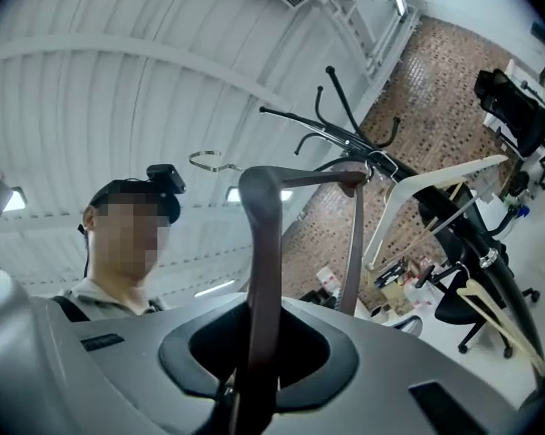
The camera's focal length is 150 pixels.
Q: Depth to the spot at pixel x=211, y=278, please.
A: 4.61 m.
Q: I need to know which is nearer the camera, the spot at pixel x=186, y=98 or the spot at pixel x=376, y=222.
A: The spot at pixel x=186, y=98.
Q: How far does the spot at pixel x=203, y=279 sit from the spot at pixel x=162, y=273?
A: 1.45 m.
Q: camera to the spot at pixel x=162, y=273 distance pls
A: 3.21 m.
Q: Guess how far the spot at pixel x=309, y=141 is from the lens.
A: 2.93 m.
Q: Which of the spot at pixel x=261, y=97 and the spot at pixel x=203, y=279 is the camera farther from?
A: The spot at pixel x=203, y=279.
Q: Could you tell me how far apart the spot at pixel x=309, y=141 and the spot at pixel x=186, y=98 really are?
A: 2.35 m.
